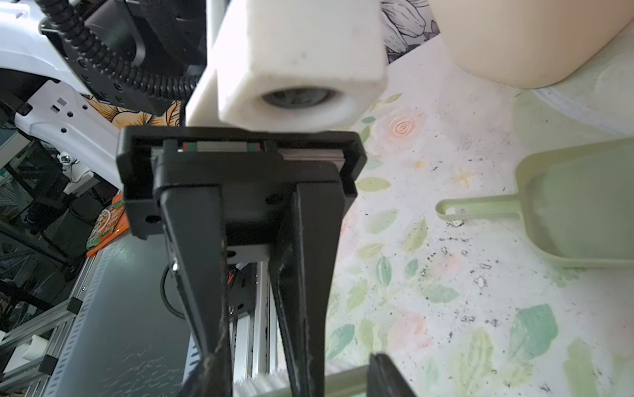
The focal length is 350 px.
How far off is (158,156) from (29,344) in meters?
0.97

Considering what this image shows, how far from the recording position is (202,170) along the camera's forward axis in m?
0.12

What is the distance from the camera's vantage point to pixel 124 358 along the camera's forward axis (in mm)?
573

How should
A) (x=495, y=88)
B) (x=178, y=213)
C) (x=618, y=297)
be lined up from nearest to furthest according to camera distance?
(x=178, y=213), (x=618, y=297), (x=495, y=88)

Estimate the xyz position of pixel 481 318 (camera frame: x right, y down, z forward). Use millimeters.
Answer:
(148, 101, 337)

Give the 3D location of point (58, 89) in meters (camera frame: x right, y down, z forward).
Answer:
(-0.280, -0.110, 0.348)

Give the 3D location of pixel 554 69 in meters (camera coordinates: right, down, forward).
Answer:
(0.277, -0.143, 0.422)

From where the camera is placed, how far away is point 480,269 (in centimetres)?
36.1

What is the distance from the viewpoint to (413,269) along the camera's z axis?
1.306ft

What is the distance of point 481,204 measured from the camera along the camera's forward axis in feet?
1.23

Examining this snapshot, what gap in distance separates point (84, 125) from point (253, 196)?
337 mm

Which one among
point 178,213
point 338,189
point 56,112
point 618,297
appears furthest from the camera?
point 56,112

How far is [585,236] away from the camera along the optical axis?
331 millimetres

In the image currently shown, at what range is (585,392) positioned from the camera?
27.6cm

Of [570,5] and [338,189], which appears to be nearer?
[338,189]

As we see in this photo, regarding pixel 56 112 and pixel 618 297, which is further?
pixel 56 112

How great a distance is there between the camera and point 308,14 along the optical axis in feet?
0.21

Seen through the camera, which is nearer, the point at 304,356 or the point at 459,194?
the point at 304,356

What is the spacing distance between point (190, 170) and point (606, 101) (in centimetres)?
45.5

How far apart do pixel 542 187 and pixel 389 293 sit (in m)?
0.19

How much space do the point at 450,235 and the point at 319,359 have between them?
0.31 meters

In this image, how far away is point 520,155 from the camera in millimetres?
409

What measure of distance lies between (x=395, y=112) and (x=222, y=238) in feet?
1.62
